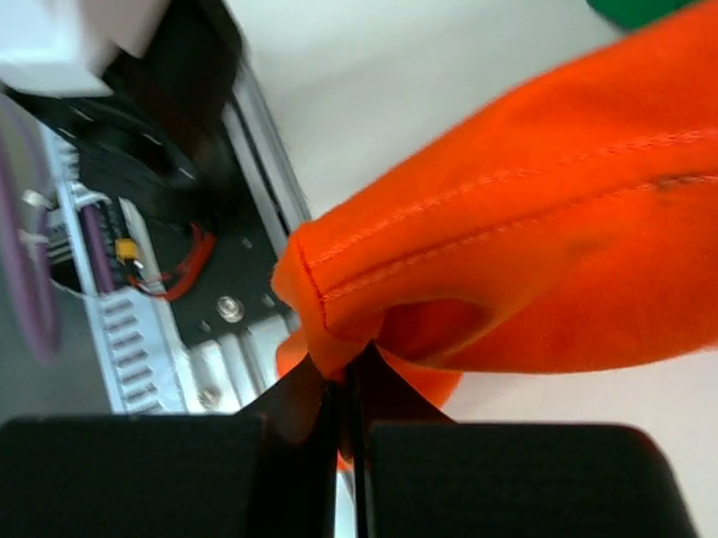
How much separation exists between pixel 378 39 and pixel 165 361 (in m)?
0.271

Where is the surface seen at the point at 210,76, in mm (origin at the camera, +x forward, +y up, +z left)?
(204, 82, 63)

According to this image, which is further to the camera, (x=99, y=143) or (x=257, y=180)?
(x=257, y=180)

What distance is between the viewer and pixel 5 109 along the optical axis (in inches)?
13.25

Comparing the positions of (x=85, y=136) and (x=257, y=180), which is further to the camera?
(x=257, y=180)

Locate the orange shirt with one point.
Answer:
(543, 262)

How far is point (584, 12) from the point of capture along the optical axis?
36.7 centimetres

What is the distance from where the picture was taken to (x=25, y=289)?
291mm

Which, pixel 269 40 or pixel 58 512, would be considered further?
pixel 269 40

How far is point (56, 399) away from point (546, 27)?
42.0cm

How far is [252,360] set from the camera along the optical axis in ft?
0.931

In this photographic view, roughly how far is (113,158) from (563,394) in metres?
0.262

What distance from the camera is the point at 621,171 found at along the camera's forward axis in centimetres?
9.8

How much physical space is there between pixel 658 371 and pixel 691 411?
0.090ft

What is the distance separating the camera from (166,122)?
0.183m

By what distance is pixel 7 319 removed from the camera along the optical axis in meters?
0.290

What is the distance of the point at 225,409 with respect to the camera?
0.276 metres

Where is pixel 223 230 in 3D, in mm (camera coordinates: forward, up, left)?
(306, 25, 87)
